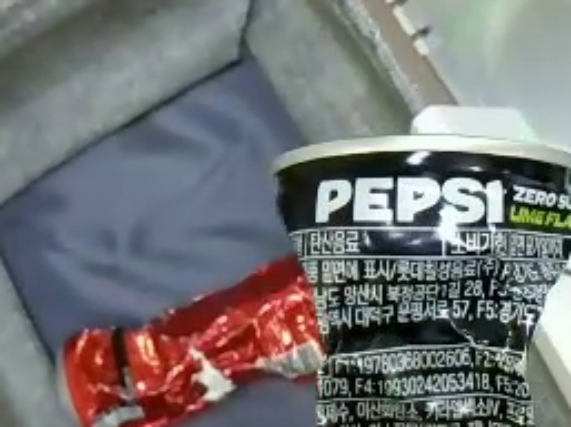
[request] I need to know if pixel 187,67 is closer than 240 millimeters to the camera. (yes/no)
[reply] No.
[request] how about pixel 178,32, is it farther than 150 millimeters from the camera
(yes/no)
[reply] Yes.
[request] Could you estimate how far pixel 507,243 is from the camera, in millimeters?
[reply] 125 millimeters.
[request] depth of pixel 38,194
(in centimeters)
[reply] 39.4 centimeters.
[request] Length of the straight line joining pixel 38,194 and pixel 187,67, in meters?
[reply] 0.097 meters.
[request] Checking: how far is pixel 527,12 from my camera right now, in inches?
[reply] 18.4 inches.
